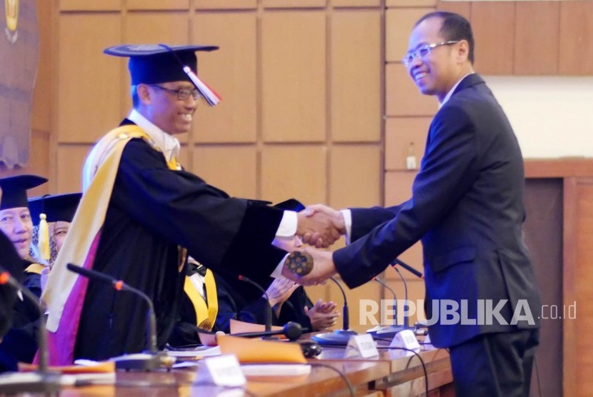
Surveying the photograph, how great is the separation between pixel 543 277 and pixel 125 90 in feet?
13.0

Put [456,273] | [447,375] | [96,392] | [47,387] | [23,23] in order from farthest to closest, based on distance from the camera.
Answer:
[23,23] > [447,375] > [456,273] > [96,392] > [47,387]

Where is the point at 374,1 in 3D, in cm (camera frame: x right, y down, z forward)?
(66, -168, 1585)

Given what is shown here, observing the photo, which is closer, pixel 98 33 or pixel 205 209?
pixel 205 209

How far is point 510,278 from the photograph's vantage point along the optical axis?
19.5 feet

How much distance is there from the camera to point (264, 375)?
492 centimetres

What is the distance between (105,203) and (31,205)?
4240 millimetres

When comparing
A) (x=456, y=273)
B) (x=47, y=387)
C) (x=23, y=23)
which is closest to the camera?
(x=47, y=387)

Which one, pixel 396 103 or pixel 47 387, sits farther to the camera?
pixel 396 103

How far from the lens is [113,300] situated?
668cm

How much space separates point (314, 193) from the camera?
16000 millimetres

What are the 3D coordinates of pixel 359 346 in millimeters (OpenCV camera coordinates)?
(216, 507, 6391)

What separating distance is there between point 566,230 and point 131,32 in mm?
4140

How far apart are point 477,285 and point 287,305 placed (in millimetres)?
5591

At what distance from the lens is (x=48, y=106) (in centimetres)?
1617

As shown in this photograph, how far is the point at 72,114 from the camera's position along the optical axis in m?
16.3

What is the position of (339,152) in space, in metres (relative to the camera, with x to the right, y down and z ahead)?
(0.37, -0.40, 16.05)

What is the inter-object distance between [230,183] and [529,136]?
2618 mm

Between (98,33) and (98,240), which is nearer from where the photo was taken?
(98,240)

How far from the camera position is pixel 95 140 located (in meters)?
16.3

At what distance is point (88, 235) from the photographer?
6711mm

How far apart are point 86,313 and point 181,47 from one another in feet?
4.12

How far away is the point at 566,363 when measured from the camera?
50.2 ft
